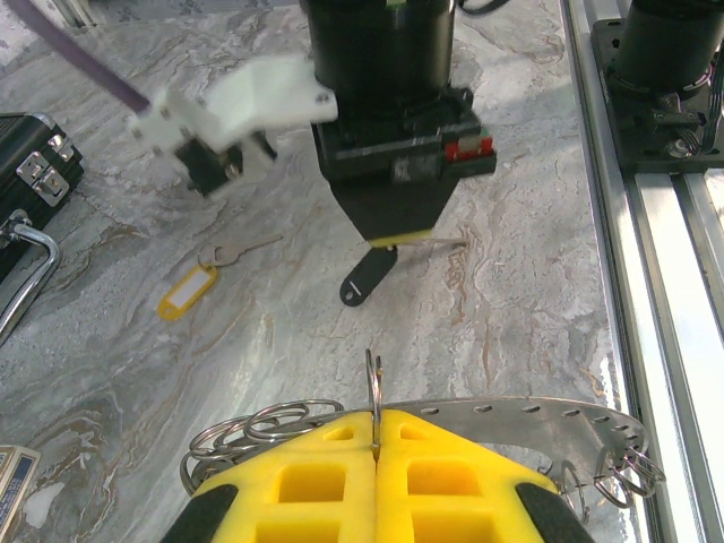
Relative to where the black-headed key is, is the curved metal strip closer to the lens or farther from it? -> Closer
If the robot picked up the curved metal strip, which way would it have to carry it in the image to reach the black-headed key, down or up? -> Up
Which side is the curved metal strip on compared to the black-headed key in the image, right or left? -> Right
